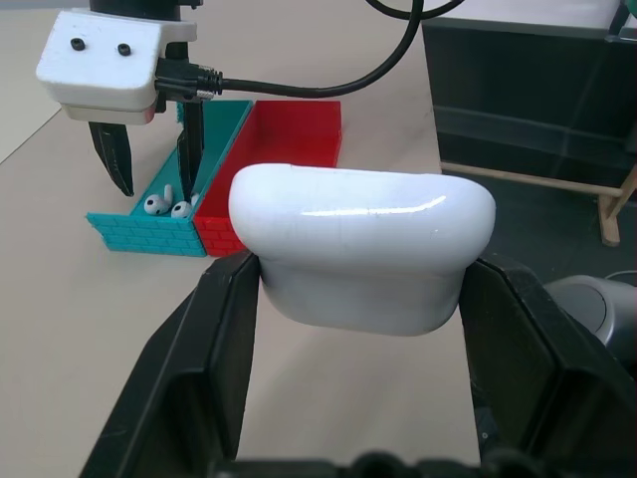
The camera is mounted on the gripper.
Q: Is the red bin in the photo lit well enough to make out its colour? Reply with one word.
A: Yes
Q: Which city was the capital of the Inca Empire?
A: Cusco, in modern Peru
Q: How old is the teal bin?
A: Can't tell from the photo
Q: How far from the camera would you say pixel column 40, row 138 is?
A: 0.373 m or so.
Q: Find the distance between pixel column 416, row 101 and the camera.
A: Maybe 0.370 m.
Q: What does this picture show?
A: A dark gripper holds a glossy white case above a pale table, with another robot gripper near a teal bin and a red bin behind it.
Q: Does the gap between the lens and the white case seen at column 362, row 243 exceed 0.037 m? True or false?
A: true
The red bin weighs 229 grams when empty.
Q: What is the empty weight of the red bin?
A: The red bin weighs 229 grams when empty.
